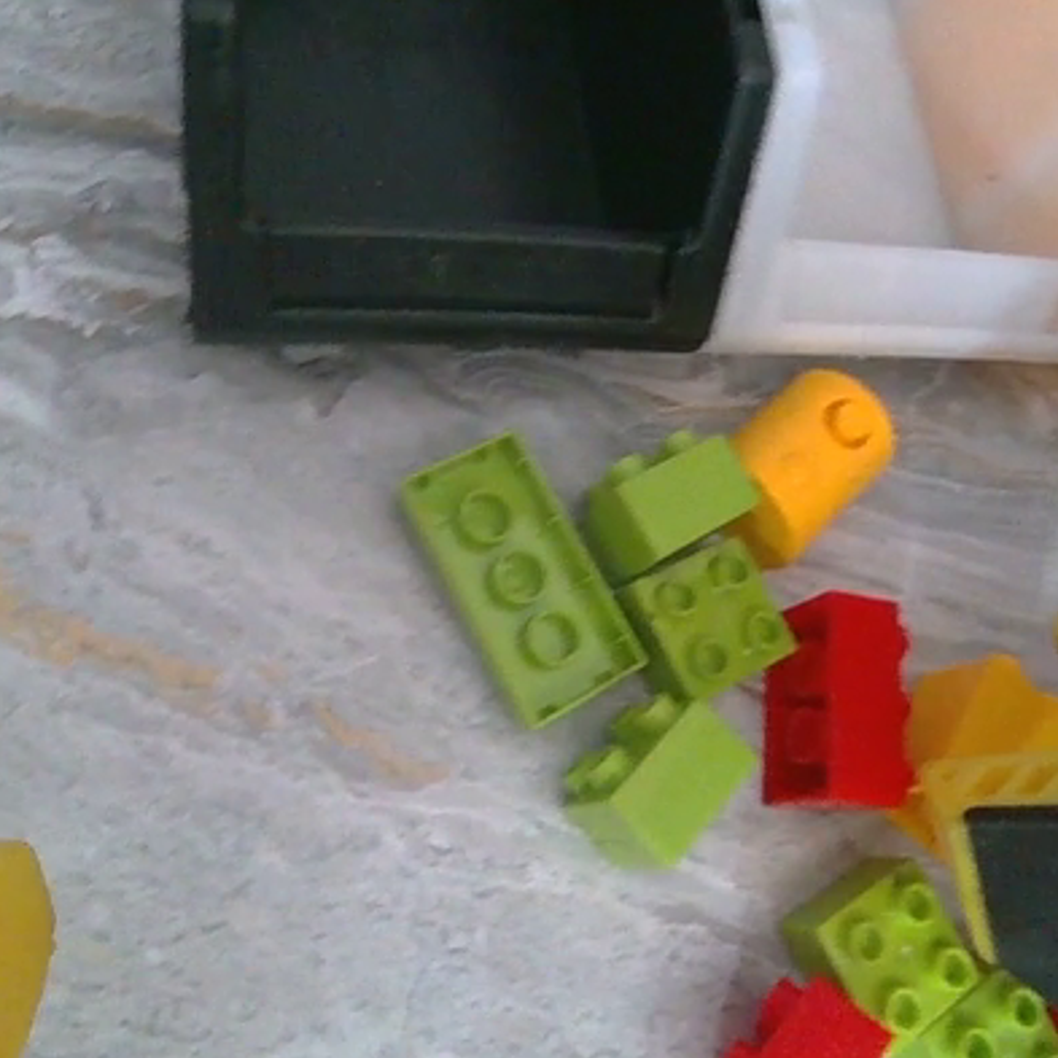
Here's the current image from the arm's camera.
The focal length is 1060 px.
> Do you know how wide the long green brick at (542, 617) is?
My estimate is 3.3 centimeters.
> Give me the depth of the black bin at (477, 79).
The black bin at (477, 79) sits about 29.4 centimeters away.
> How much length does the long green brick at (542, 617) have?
6.4 centimeters or so.
